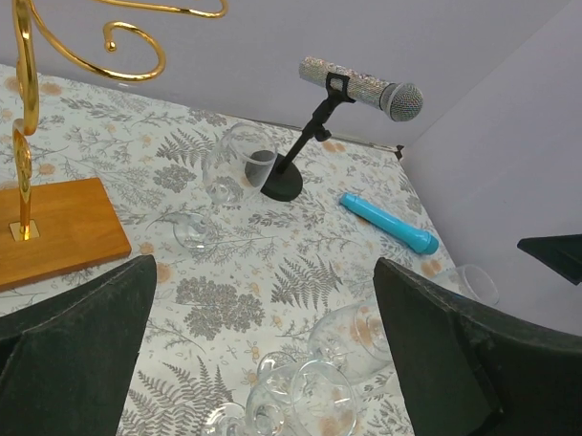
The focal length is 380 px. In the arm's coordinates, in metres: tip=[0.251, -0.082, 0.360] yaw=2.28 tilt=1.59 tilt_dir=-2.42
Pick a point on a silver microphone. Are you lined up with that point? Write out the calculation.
Silver microphone: at (398, 99)
Going straight down, the gripper lands at: (106, 431)
Offset right in the image ≈ 0.210 m
Offset up in the image ≈ 0.352 m
Image right, in the arm's axes = (cos(yaw), sin(yaw)) = (cos(2.28), sin(2.28)) = (-0.651, 0.759)
Image up, in the arm's axes = (-sin(yaw), cos(yaw)) = (-0.759, -0.651)
Move = offset right * image right + offset up * image up = 0.210 * (-0.651, 0.759) + 0.352 * (-0.759, -0.651) = (-0.404, -0.070) m
New position = tip + move = (0.251, -0.082) + (-0.404, -0.070) = (-0.153, -0.152) m
Length of the move = sqrt((-0.404)^2 + (-0.070)^2) = 0.410 m
Lined up (within 0.02 m)? 0.410 >= 0.02, so no
